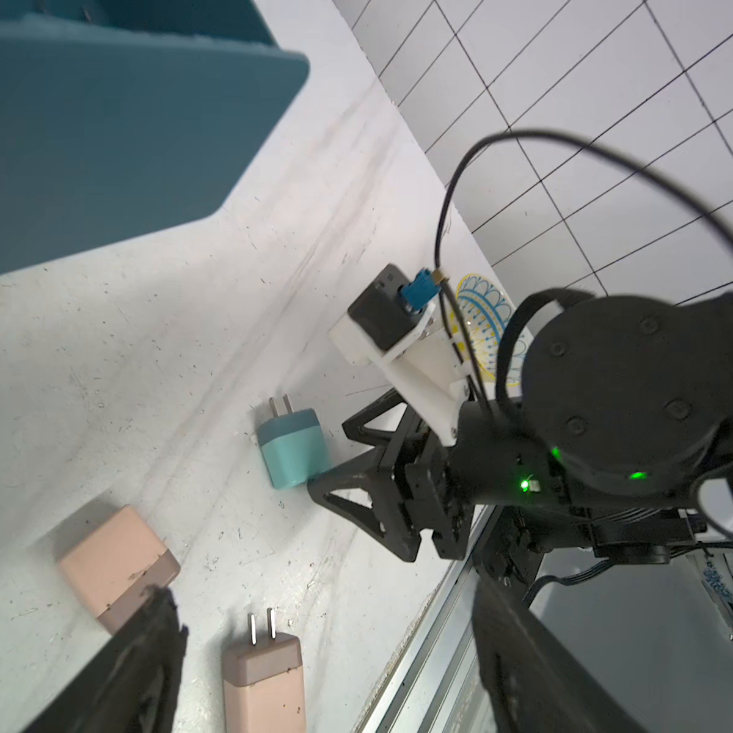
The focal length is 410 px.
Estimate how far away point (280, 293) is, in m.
0.36
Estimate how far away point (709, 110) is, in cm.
45.2
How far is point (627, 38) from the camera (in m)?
0.47
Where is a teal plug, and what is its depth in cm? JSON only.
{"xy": [293, 446], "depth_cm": 28.5}
